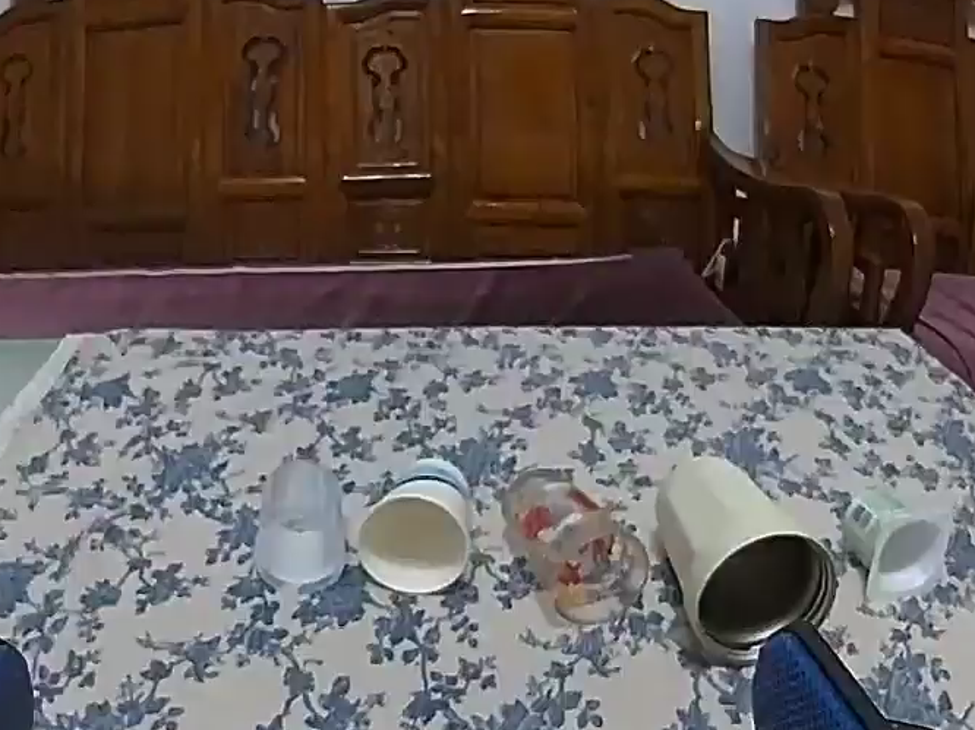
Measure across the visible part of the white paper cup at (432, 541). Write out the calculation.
Physical span ≈ 7.1 cm
Edges: (385, 494), (463, 572)
Span in the image = √((463 - 385)² + (572 - 494)²) = 110 px
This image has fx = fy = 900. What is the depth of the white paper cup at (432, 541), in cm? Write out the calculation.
Distance from the camera = focal length × physical span / span in the image = 900 × 7.1 / 110 = 58.1 cm
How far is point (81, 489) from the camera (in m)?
0.689
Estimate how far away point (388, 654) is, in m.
0.520
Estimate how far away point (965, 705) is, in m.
0.440
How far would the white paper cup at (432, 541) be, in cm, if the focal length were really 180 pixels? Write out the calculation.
Distance from the camera = focal length × physical span / span in the image = 180 × 7.1 / 110 = 11.6 cm
